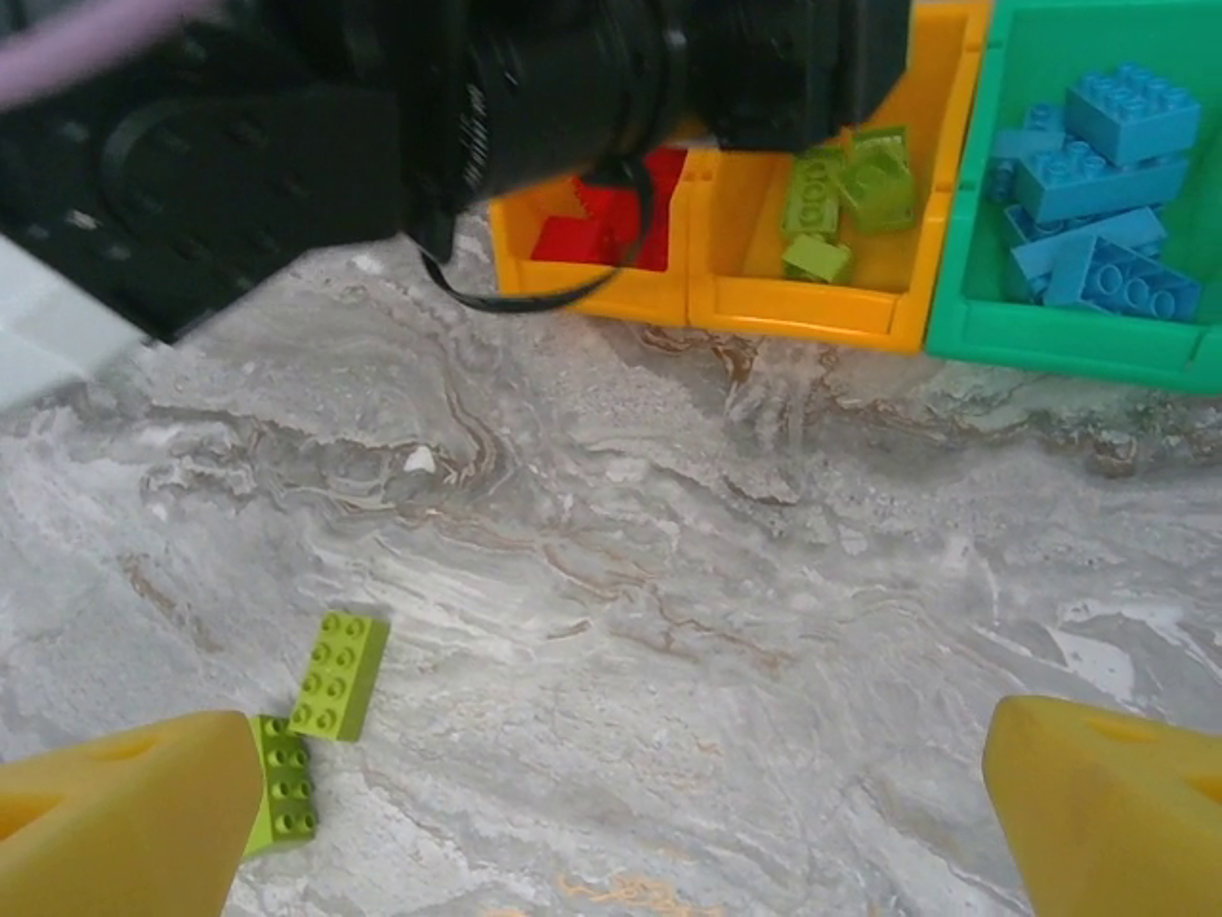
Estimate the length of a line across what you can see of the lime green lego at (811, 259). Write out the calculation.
Real size ≈ 3.5 cm
Edge pixels: (785, 254), (851, 267)
Size in the image = sqrt((851 - 785)^2 + (267 - 254)^2) = 67 px
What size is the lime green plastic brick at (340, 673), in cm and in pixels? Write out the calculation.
Real size ≈ 6.2 cm
Edge pixels: (322, 736), (357, 616)
Size in the image = sqrt((357 - 322)^2 + (736 - 616)^2) = 125 px
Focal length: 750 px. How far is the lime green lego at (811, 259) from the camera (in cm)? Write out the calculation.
Distance from the camera = focal length * real size / size in the image = 750 * 3.5 / 67 = 39.2 cm
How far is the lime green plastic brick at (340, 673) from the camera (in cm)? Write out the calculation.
Distance from the camera = focal length * real size / size in the image = 750 * 6.2 / 125 = 37.2 cm
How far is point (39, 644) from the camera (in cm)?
48.9
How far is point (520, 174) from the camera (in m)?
0.187
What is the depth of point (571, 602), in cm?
39.1
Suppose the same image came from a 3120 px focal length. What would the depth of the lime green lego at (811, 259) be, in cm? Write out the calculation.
Distance from the camera = focal length * real size / size in the image = 3120 * 3.5 / 67 = 163.0 cm
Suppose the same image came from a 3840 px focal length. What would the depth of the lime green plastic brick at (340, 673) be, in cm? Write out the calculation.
Distance from the camera = focal length * real size / size in the image = 3840 * 6.2 / 125 = 190.5 cm
